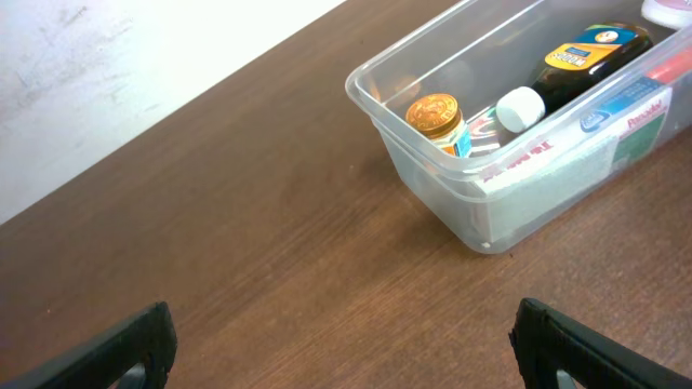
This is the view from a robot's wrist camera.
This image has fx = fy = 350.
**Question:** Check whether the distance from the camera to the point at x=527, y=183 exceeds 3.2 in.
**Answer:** yes

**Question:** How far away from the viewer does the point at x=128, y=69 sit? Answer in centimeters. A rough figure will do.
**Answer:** 51 cm

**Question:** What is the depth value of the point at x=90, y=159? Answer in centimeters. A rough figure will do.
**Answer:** 55 cm

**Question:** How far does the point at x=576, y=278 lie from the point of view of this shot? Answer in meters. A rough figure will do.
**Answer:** 0.20 m

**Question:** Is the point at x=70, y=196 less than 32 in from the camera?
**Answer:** yes

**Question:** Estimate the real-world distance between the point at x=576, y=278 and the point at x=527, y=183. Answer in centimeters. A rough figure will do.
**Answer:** 7 cm

